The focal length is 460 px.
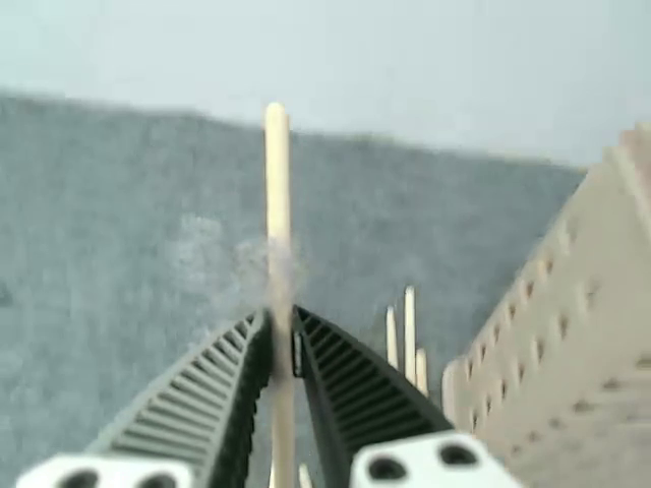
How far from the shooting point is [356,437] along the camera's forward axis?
85mm

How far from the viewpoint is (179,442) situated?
0.264 ft

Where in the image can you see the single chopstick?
[277,193]

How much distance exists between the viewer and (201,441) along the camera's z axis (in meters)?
0.080

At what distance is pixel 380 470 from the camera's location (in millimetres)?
74

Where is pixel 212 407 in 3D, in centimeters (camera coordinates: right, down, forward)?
(-2.0, 3.2, 8.9)

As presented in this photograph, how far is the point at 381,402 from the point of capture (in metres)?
0.093

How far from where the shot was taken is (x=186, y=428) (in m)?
0.083

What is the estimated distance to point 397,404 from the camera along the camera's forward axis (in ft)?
0.303

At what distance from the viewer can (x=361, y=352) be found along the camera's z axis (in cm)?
11.0
